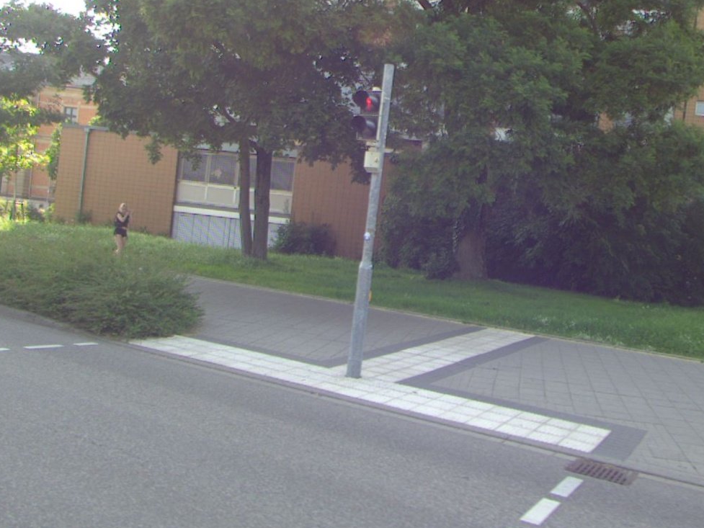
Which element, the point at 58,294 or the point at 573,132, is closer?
the point at 58,294

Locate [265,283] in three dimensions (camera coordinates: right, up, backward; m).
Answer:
(-2.02, -0.44, -17.00)

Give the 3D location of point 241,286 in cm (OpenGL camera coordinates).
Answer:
(-249, -49, -1648)

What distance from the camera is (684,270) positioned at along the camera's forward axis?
74.7 ft

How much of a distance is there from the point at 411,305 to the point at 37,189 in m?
56.2

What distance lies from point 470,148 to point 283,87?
4.27 meters

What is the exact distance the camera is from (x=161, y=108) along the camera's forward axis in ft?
63.7

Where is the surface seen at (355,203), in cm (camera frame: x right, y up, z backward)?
(20, 250, -3077)

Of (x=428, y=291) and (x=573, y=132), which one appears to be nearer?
(x=573, y=132)

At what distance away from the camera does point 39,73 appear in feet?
40.1

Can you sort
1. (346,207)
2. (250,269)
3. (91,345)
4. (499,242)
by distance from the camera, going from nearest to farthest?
(91,345) → (250,269) → (499,242) → (346,207)

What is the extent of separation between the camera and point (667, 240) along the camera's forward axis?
20931 millimetres

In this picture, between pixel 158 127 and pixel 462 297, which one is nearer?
pixel 462 297

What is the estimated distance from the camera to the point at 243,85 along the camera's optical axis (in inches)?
624

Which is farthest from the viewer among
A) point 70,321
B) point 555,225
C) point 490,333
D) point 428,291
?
point 555,225

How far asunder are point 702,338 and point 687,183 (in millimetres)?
4207

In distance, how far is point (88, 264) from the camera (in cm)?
1044

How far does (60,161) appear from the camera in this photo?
35.2 meters

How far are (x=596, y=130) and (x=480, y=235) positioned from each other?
5437mm

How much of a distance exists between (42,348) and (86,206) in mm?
28275

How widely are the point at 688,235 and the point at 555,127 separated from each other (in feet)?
25.9

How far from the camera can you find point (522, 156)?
564 inches

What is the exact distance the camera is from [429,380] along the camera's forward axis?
840 centimetres
